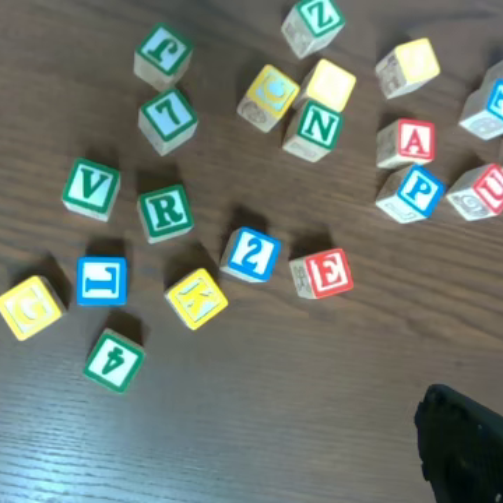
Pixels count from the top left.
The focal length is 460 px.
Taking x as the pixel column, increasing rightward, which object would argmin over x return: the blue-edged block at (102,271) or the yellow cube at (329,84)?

the blue-edged block

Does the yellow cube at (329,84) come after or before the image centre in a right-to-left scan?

before

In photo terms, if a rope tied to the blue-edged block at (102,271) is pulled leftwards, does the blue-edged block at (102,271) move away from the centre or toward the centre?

away from the centre

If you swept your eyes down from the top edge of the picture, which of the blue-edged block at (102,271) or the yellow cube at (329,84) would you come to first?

the yellow cube

